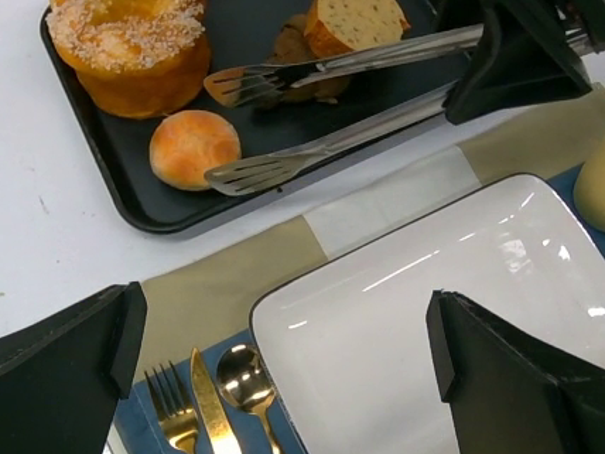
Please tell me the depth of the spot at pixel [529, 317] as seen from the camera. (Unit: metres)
0.389

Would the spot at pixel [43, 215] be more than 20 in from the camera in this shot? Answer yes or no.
no

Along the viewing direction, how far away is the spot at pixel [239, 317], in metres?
0.389

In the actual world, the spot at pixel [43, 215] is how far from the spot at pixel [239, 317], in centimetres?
17.0

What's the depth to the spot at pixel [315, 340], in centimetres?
37.7

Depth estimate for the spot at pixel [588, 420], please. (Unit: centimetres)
7.1

